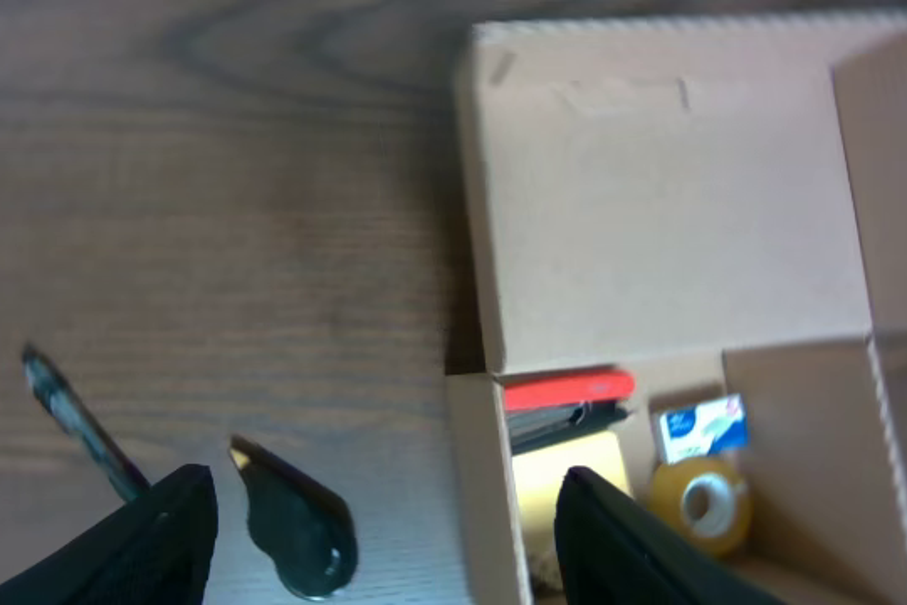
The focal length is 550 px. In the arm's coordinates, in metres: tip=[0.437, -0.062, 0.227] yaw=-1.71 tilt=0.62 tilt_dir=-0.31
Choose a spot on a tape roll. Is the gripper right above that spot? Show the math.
Tape roll: at (701, 498)
Spot straight below the gripper: (331, 419)
Offset right in the picture ≈ 0.224 m
Offset up in the picture ≈ -0.045 m
Picture right, in the arm's axes = (cos(yaw), sin(yaw)) = (cos(-1.71), sin(-1.71)) = (-0.139, -0.990)
Picture up, in the arm's axes = (-sin(yaw), cos(yaw)) = (0.990, -0.139)
Move = offset right * picture right + offset up * picture up = 0.224 * (-0.139, -0.990) + (-0.045) * (0.990, -0.139) = (-0.076, -0.216) m
New position = tip + move = (0.437, -0.062) + (-0.076, -0.216) = (0.361, -0.278) m
Distance to move = sqrt((-0.076)^2 + (-0.216)^2) = 0.229 m
Lined up (within 0.02 m)? 0.229 >= 0.02, so no
